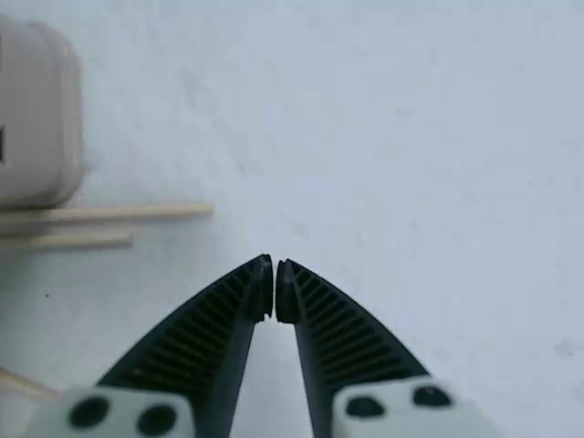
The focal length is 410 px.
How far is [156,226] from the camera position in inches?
7.28

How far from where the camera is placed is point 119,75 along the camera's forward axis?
178mm

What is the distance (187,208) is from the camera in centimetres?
18.4

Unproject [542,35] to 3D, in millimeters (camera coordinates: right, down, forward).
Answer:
(105, -80, 180)

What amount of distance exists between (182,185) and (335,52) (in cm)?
8.9

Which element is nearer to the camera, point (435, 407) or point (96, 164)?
point (435, 407)

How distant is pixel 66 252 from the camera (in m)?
0.185

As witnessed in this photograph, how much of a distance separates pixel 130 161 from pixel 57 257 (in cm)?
5.5

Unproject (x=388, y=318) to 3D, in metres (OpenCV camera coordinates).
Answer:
(0.040, 0.046, 0.192)

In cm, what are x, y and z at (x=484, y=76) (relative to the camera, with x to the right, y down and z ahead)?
(8.0, -6.3, 18.2)

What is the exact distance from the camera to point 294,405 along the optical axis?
19.5 cm

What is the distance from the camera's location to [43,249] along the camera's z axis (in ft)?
0.605

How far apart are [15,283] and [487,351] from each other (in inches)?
8.66

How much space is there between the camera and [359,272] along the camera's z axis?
0.622ft

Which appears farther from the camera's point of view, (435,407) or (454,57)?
(454,57)

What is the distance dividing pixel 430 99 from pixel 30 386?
225mm

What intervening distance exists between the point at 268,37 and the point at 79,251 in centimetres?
12.6

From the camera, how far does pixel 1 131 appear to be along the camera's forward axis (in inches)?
5.26

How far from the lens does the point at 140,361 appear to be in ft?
0.290

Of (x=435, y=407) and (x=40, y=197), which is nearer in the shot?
(x=435, y=407)

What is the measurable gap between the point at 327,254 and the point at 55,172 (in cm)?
11.8
